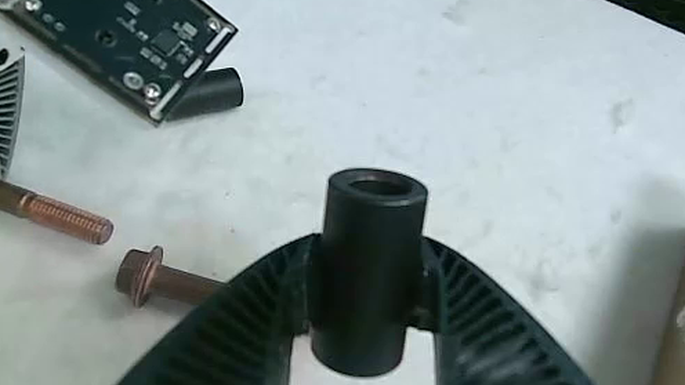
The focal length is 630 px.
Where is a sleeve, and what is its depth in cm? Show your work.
Location: (368, 238)
Opposite edges: (308, 273), (428, 273)
Span in pixels = 428 − 308 = 120 px
Actual span ≈ 2.3 cm
Distance = focal length × actual span ÷ span in pixels = 630 × 2.3 ÷ 120 = 12.1 cm
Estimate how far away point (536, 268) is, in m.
0.252
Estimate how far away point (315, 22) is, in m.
0.338
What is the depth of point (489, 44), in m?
0.355
